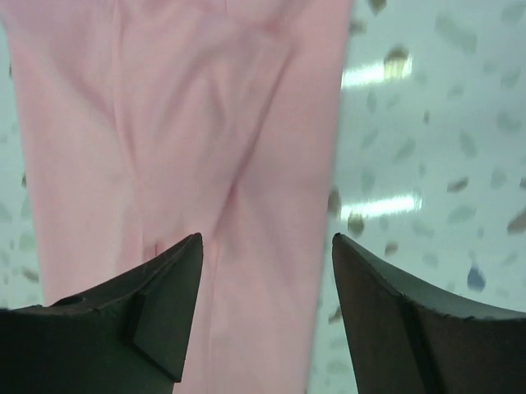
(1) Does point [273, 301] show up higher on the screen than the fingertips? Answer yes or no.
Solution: no
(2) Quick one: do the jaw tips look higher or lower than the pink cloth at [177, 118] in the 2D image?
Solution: lower
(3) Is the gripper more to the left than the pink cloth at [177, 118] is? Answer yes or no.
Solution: no
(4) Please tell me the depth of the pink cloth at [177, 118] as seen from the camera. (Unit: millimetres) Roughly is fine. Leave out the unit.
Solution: 228
